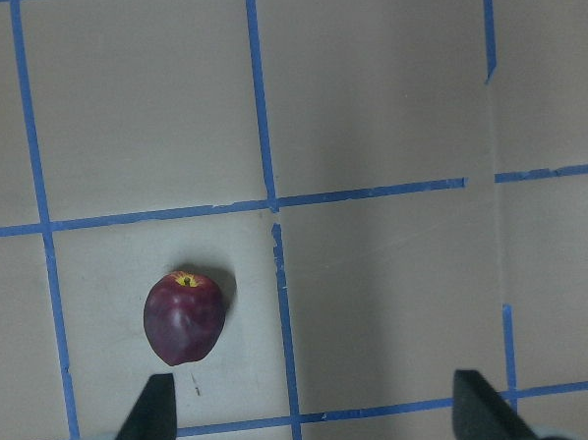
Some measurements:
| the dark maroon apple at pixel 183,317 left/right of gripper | left |
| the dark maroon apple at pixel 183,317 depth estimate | 41.9cm |
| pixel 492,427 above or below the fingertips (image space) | below |
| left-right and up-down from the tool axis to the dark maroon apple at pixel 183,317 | left 9.9cm / down 6.3cm |
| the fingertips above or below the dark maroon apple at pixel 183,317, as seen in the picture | below |
